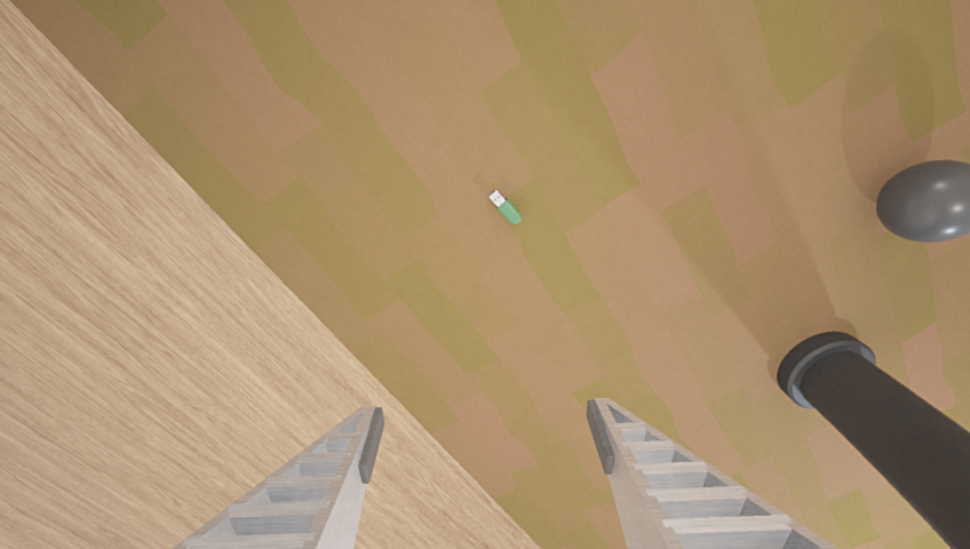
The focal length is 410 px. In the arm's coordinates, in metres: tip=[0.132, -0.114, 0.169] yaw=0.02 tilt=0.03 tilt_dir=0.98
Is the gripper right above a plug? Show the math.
Plug: pixel (506, 207)
Where the gripper would land: (474, 196)
Offset right in the image ≈ 0.026 m
Offset up in the image ≈ -0.008 m
Image right, in the arm's axes = (cos(yaw), sin(yaw)) = (cos(0.02), sin(0.02)) = (1.000, 0.020)
Image up, in the arm's axes = (-sin(yaw), cos(yaw)) = (-0.020, 1.000)
Move = offset right · image right + offset up · image up = 0.026 · (1.000, 0.020) + (-0.008) · (-0.020, 1.000) = (0.026, -0.007) m
Target = tip + move = (0.132, -0.114) + (0.026, -0.007) = (0.158, -0.121) m
Distance to move = √(0.026² + (-0.007)²) = 0.027 m
Lined up (within 0.02 m)? 0.027 ≥ 0.02, so no
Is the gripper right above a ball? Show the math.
Ball: pixel (927, 201)
Where the gripper would land: (474, 196)
Offset right in the image ≈ 0.346 m
Offset up in the image ≈ -0.004 m
Image right, in the arm's axes = (cos(yaw), sin(yaw)) = (cos(0.02), sin(0.02)) = (1.000, 0.020)
Image up, in the arm's axes = (-sin(yaw), cos(yaw)) = (-0.020, 1.000)
Move = offset right · image right + offset up · image up = 0.346 · (1.000, 0.020) + (-0.004) · (-0.020, 1.000) = (0.346, 0.003) m
Target = tip + move = (0.132, -0.114) + (0.346, 0.003) = (0.478, -0.111) m
Distance to move = √(0.346² + 0.003²) = 0.346 m
Lined up (within 0.02 m)? 0.346 ≥ 0.02, so no
